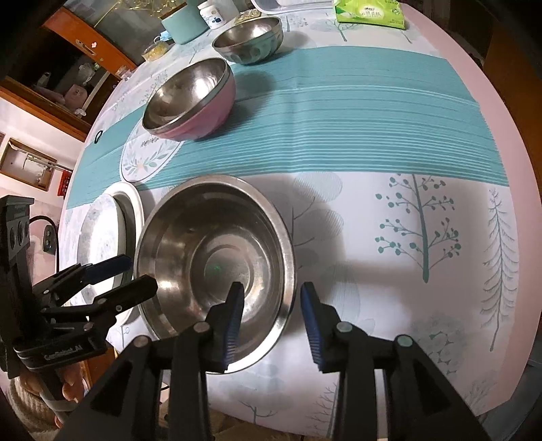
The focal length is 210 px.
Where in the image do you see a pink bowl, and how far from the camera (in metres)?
(190, 101), 0.211 metres

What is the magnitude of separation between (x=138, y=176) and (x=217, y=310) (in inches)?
11.05

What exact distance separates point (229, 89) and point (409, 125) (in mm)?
188

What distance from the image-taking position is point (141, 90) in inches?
14.41

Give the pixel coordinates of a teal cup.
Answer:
(184, 24)

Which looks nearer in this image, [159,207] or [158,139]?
[159,207]

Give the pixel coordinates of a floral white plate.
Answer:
(101, 233)

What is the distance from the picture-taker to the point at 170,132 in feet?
0.58

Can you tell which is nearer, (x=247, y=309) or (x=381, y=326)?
(x=381, y=326)

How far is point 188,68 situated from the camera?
0.611 feet

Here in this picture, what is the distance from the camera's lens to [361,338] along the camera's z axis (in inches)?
2.61

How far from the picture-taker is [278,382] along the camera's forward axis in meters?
0.15

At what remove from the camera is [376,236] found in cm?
15.0

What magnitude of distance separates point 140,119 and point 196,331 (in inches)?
17.31

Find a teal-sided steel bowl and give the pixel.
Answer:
(250, 37)

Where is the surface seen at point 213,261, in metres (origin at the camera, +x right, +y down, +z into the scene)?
(-0.055, 0.026, 0.189)

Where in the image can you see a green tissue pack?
[369, 10]

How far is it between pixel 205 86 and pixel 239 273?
0.714 ft

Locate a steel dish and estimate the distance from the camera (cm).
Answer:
(213, 251), 19.0 cm

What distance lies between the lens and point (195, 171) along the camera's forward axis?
22.2cm

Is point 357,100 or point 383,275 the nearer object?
point 383,275

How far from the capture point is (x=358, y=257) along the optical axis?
151 millimetres

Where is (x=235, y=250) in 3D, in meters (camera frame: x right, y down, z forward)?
(-0.032, 0.015, 0.185)
